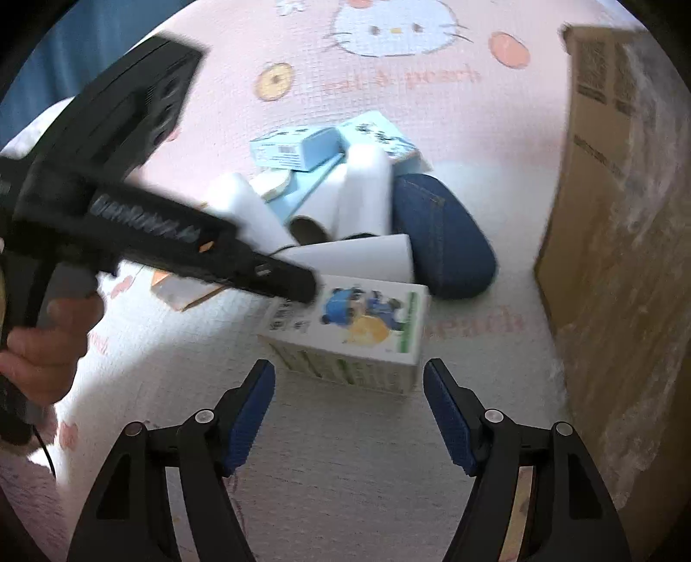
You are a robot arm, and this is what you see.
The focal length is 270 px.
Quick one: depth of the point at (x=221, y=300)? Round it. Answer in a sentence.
Seen from the camera, the point at (x=221, y=300) lies at a depth of 30 cm.
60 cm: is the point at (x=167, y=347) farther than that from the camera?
No.
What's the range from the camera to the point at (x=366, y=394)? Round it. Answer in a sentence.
The camera is separated from the point at (x=366, y=394) by 19 cm.
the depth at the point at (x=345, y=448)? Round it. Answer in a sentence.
From where the picture was taken, the point at (x=345, y=448) is about 17 cm away.
